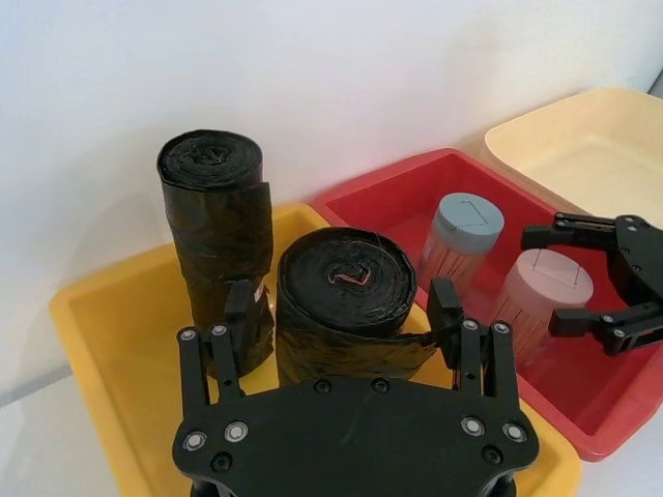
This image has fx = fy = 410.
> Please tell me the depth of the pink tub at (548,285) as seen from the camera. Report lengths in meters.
0.26 meters.
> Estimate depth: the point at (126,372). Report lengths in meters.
0.26 meters.
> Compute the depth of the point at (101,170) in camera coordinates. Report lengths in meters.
0.21 meters.
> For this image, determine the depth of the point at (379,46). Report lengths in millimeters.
280 millimeters.
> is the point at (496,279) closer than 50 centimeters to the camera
Yes.
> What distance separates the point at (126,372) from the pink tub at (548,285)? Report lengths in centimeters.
27 centimeters.
